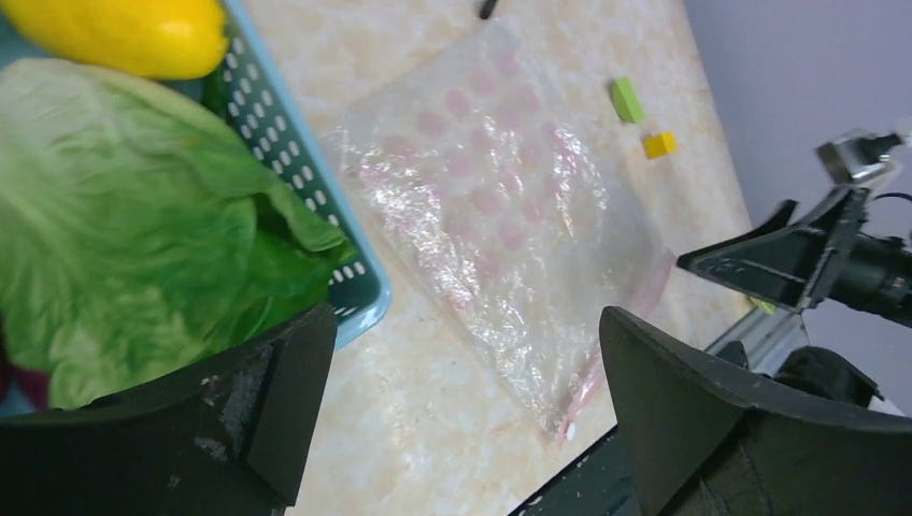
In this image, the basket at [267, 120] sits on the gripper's left.
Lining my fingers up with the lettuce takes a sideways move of 0.112 m left.
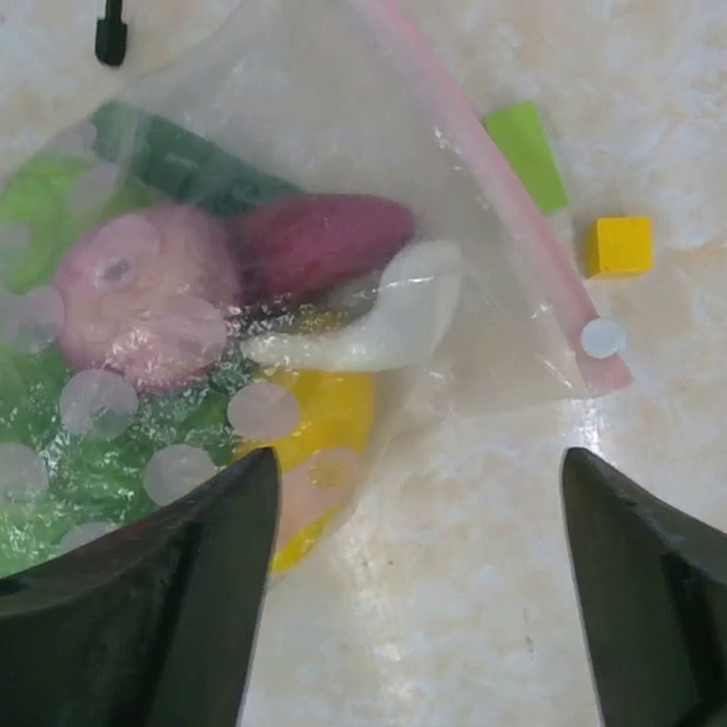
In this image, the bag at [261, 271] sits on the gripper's left.
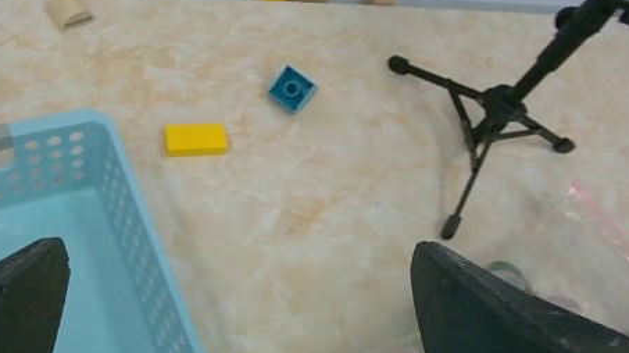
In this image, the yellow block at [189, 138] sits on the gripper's left.
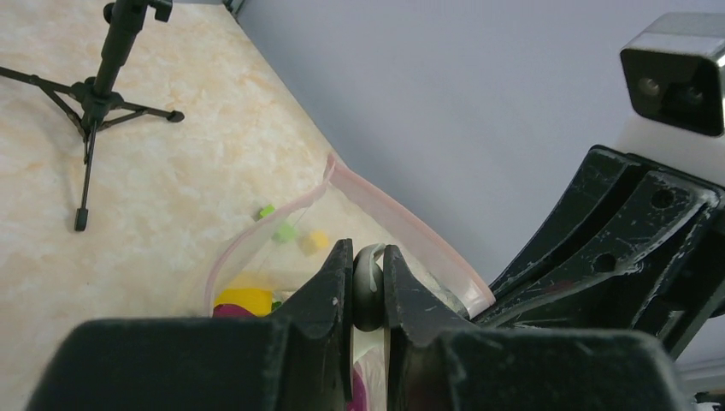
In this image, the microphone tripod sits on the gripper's left.
